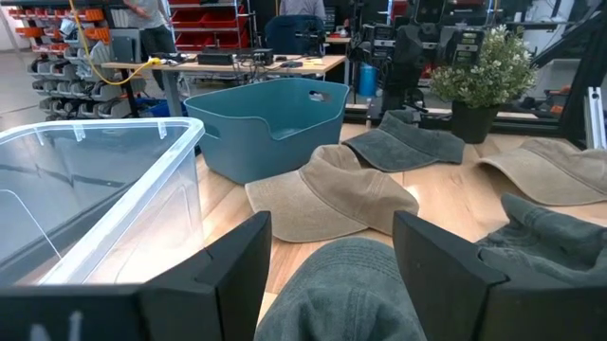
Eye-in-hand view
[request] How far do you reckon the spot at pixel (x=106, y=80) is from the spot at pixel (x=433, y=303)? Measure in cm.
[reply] 295.0 centimeters
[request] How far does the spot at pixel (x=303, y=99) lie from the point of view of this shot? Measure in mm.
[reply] 660 millimeters
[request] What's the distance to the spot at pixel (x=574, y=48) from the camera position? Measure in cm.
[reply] 58.8 centimeters
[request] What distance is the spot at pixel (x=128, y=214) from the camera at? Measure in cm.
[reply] 17.9 centimeters
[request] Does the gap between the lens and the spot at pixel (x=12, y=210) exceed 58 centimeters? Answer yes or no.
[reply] no
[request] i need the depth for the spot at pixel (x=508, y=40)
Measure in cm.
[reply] 52.7 centimeters
